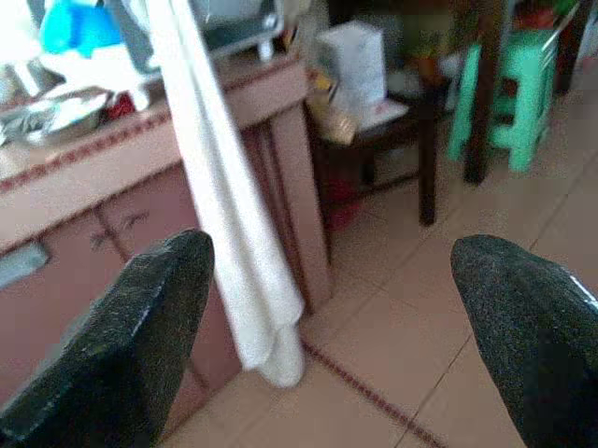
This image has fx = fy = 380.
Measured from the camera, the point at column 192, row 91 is 531 millimetres away.
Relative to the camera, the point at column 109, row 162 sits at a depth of 520 millimetres.
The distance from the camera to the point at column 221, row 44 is 601 millimetres.
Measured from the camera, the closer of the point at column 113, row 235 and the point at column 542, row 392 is the point at column 542, row 392.
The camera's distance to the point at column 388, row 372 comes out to 878 millimetres.
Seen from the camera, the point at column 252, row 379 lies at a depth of 931 millimetres.
